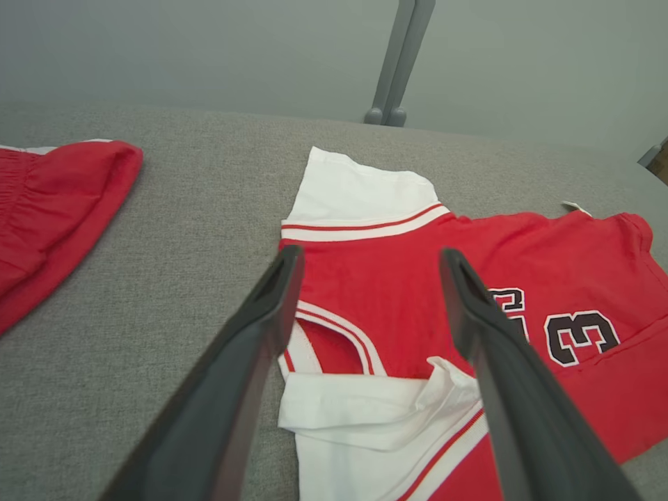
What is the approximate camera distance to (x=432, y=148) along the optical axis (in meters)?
0.396

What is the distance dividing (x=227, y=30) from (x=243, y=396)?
0.578m

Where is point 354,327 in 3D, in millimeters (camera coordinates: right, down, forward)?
(14, 50, 221)

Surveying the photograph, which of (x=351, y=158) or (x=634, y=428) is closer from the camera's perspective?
(x=634, y=428)

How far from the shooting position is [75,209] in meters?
0.226

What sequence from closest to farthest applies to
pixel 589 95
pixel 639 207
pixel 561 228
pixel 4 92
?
pixel 561 228 → pixel 639 207 → pixel 4 92 → pixel 589 95

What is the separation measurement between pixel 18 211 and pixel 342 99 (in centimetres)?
56.1

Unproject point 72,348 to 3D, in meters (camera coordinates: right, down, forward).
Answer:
(-0.143, 0.054, 0.194)

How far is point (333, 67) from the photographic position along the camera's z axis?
59.7 centimetres

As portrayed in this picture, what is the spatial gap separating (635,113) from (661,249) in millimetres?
674

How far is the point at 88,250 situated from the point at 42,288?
0.033 meters

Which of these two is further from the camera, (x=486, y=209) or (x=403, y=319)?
(x=486, y=209)

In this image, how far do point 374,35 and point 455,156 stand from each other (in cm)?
32.3

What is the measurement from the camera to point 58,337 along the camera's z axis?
19.6cm

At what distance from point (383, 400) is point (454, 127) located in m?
0.720

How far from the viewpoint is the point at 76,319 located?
20.3cm

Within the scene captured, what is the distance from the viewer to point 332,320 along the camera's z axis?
0.721ft

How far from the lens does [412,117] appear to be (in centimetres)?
72.8

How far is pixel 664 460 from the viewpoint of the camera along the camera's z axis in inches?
8.58

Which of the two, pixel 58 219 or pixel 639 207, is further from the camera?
pixel 639 207

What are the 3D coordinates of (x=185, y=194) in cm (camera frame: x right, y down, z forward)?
(-11.6, -4.4, 27.4)

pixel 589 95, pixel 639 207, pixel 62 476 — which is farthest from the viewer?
pixel 589 95

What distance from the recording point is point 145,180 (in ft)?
0.907
